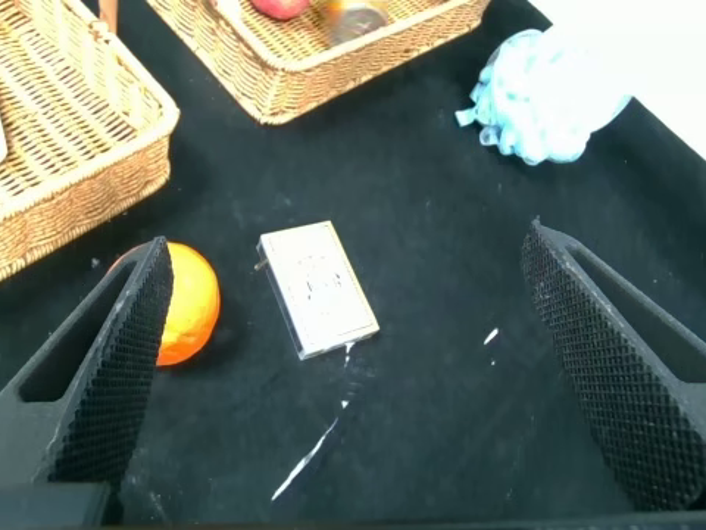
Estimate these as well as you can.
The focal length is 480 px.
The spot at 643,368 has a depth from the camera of 8.7 cm.
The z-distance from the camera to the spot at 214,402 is 30.5 cm.
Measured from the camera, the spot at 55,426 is 6.8 cm away.
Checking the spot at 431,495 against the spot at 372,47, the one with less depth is the spot at 431,495.
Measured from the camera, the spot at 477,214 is 48.0 cm away.
